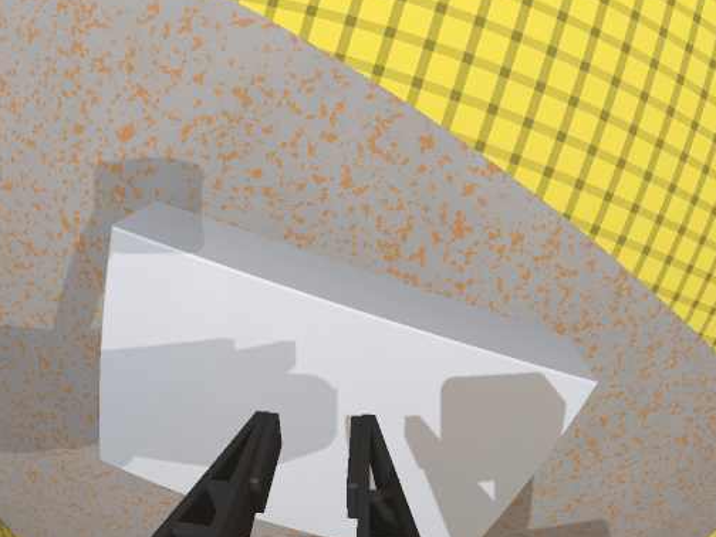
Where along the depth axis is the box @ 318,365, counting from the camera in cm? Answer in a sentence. By my estimate, the box @ 318,365 is 13.8 centimeters from the camera.
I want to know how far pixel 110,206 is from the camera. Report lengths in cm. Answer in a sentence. Seen from the camera, pixel 110,206 lies at a depth of 15.6 centimeters.
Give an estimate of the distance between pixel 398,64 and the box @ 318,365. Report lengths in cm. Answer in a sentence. The Euclidean distance from pixel 398,64 to the box @ 318,365 measures 9.6 centimeters.
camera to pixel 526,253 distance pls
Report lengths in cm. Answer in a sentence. From the lens, pixel 526,253 is about 15.7 centimeters away.
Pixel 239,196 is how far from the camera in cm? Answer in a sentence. The camera depth at pixel 239,196 is 15.4 centimeters.
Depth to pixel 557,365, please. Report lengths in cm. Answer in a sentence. Pixel 557,365 has a depth from the camera of 14.1 centimeters.
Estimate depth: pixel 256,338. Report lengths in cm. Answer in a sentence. The estimated depth of pixel 256,338 from the camera is 13.6 centimeters.
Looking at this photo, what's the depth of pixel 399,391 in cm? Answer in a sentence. Seen from the camera, pixel 399,391 lies at a depth of 14.1 centimeters.
